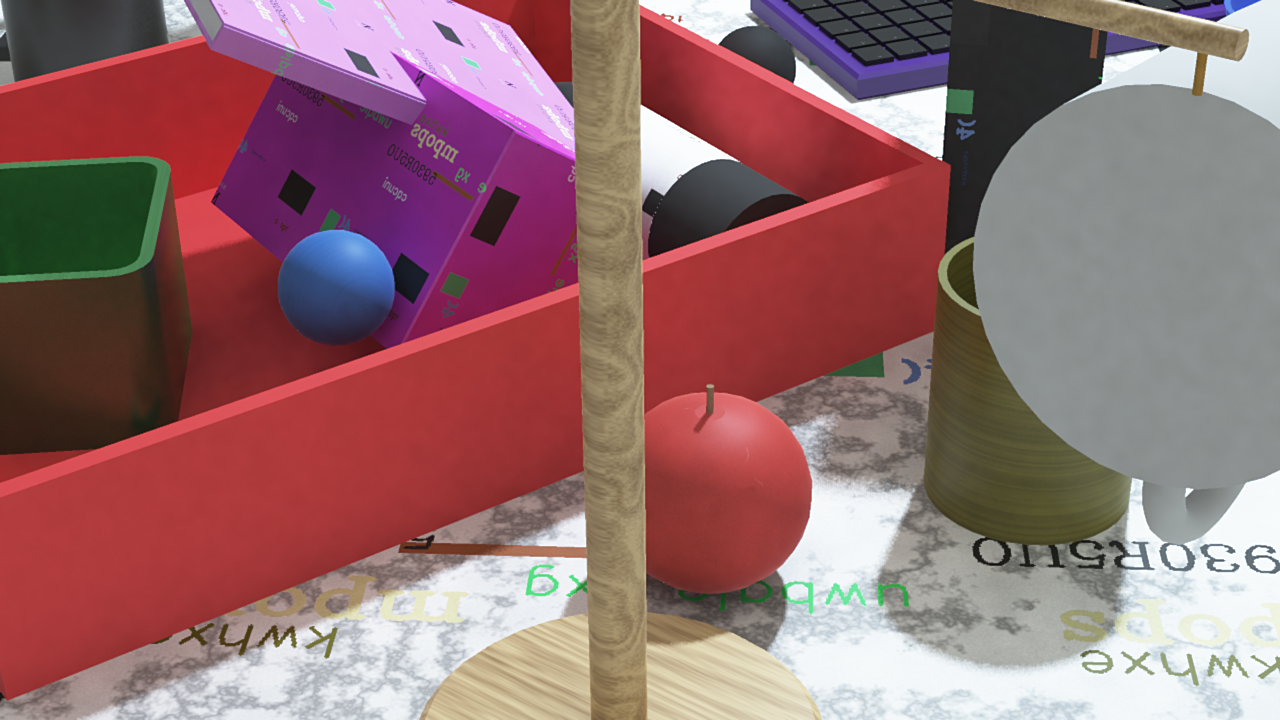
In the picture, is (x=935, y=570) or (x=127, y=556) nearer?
(x=127, y=556)

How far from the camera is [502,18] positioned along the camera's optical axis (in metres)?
1.053

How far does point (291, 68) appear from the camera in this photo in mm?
785

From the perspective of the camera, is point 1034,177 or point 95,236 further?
point 95,236

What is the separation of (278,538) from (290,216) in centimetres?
17.9

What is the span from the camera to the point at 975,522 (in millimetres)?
759

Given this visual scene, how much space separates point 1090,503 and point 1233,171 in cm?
32.3

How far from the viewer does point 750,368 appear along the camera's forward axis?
0.828 meters

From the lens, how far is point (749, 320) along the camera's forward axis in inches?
32.13

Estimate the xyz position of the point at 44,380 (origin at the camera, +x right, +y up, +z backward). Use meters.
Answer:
(-0.220, -0.008, -0.791)

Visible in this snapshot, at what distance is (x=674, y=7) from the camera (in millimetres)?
1191

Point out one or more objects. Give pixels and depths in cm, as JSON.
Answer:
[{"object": "ball", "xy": [336, 287], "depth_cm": 77.0}, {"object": "book", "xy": [366, 64], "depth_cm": 81.5}]

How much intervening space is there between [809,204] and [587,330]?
26.4 centimetres

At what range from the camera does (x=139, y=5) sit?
1.083m

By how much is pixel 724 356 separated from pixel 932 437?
9.2 cm

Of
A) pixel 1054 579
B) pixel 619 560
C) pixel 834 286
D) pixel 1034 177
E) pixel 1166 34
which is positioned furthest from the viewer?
pixel 834 286

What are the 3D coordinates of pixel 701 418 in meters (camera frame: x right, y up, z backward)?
(0.020, -0.019, -0.709)

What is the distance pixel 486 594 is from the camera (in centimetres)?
73.4
